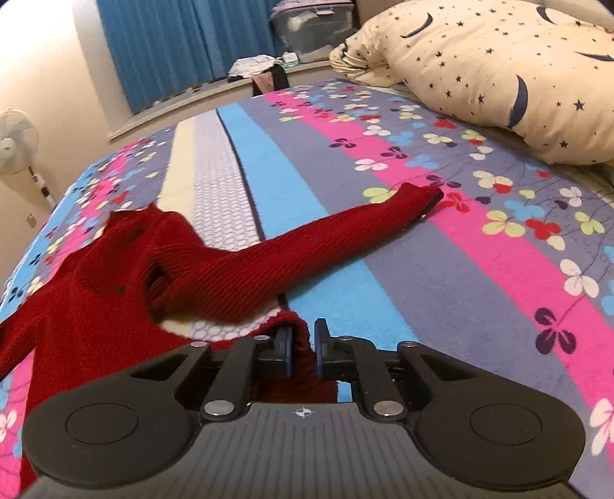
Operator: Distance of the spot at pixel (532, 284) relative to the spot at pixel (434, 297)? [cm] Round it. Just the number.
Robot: 13
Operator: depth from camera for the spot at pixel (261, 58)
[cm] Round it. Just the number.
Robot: 159
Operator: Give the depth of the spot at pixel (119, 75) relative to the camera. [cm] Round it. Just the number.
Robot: 165
